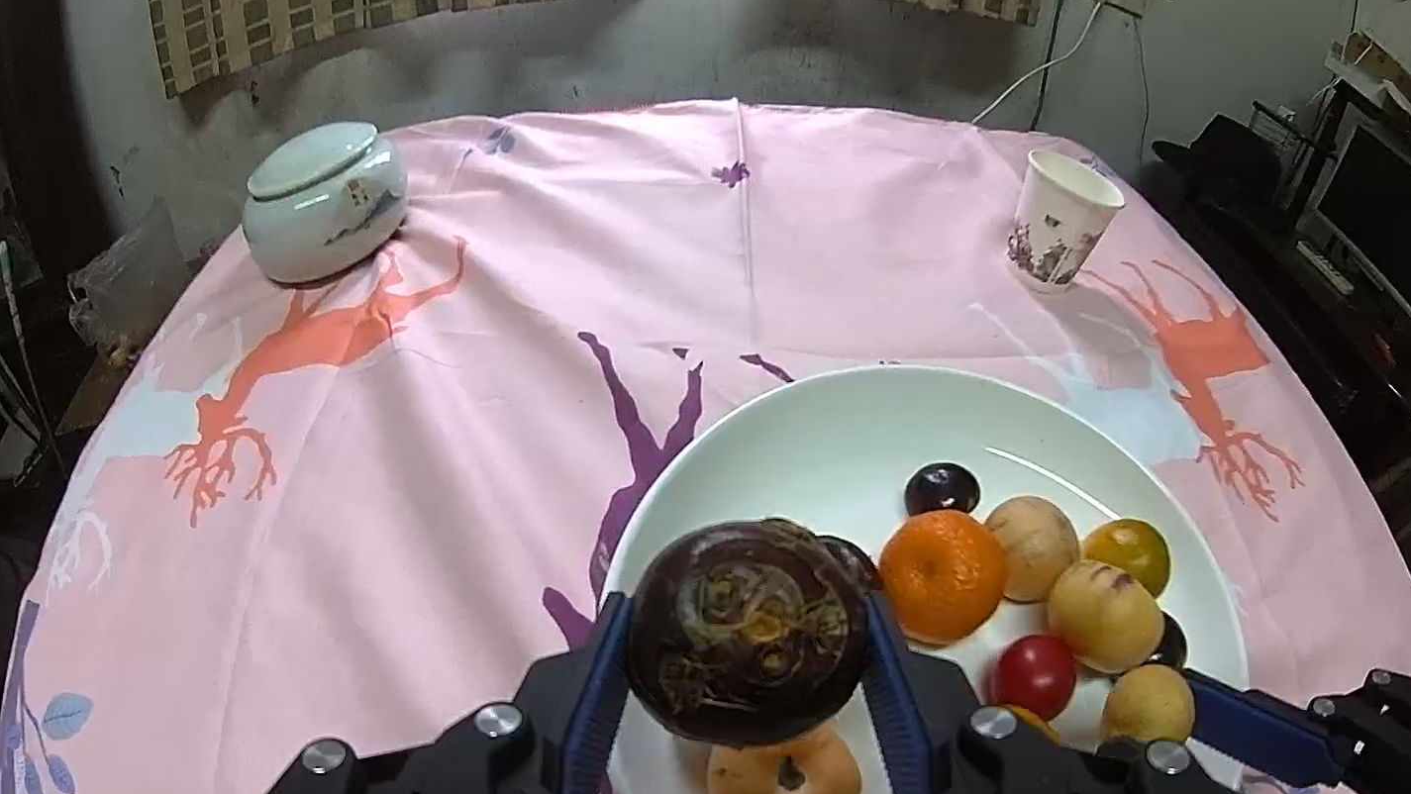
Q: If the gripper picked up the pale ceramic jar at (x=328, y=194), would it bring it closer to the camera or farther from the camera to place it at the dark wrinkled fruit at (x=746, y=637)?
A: closer
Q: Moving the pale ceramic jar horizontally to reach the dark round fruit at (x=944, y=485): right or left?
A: right
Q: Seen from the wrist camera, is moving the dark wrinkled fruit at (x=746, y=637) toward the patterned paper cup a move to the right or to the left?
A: right
